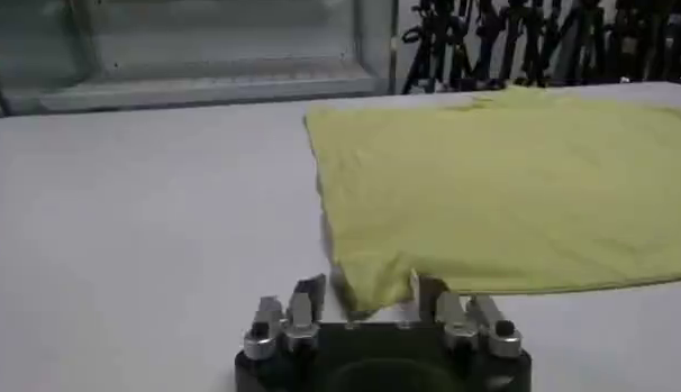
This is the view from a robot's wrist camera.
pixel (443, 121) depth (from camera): 45.7 cm.
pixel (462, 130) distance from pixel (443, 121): 3.6 cm.
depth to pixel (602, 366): 16.6 cm.
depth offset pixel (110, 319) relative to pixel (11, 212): -9.5 cm.
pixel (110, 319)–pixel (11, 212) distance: 17.4 cm.
